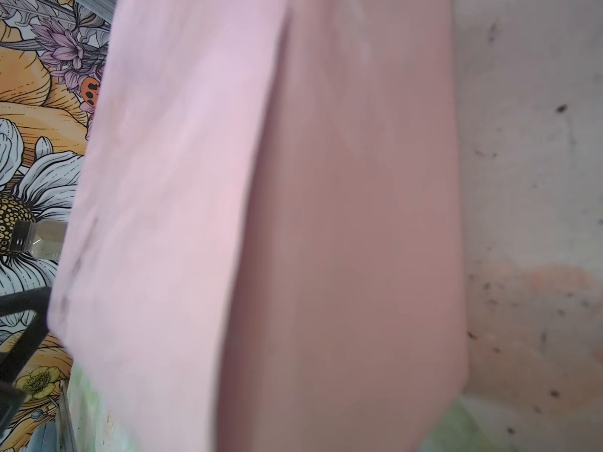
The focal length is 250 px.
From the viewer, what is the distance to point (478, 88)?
3.30 inches

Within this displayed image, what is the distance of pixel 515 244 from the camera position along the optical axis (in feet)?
0.22

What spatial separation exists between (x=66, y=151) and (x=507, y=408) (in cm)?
73.4

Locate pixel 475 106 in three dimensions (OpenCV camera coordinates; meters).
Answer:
(0.059, -0.037, 0.083)

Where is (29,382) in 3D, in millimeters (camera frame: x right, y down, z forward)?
(-514, 277, 502)

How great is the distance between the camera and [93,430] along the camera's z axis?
327mm

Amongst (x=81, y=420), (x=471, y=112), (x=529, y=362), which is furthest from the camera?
(x=81, y=420)

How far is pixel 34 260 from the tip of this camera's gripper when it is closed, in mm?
655

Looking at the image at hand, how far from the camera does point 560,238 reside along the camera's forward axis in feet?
0.20

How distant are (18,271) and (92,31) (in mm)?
471

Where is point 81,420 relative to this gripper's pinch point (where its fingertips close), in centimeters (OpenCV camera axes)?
(-32.9, 21.3, 29.1)

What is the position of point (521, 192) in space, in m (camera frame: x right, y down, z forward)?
(0.064, -0.009, 0.070)

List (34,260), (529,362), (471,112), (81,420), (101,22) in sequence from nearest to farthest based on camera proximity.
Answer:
(529,362)
(471,112)
(81,420)
(34,260)
(101,22)

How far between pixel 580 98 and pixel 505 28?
3.4 centimetres

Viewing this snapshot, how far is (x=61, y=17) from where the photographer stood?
54.9 cm

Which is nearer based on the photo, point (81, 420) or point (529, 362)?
point (529, 362)

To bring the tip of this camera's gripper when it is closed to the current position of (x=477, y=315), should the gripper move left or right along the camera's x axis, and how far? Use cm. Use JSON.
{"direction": "right", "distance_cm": 4.7}

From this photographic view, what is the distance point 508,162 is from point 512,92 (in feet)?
0.07

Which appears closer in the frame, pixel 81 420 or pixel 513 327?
pixel 513 327

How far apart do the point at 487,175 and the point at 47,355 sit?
29.70 inches

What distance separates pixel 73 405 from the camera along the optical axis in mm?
435

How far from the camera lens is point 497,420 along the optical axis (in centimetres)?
6.3

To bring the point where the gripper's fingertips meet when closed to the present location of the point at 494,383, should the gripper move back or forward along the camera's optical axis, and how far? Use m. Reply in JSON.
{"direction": "back", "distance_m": 0.026}

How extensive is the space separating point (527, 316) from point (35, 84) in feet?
2.52

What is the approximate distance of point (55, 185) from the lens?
1.756ft

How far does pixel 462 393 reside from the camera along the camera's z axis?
0.07 meters

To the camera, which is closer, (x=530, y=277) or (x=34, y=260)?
(x=530, y=277)
